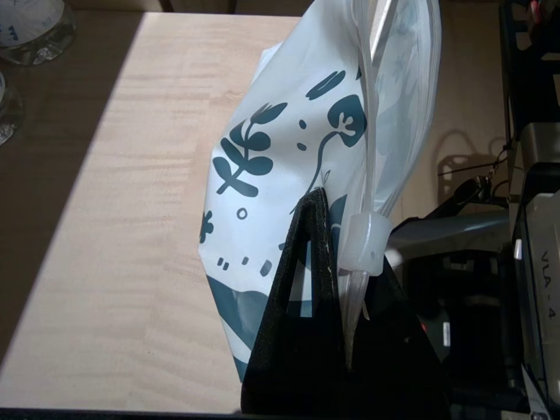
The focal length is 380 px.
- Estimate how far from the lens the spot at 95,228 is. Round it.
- ~25 cm
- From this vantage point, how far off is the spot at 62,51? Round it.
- ~31 cm
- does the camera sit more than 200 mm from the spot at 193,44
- yes
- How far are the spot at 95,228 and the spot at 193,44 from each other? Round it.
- ~16 cm
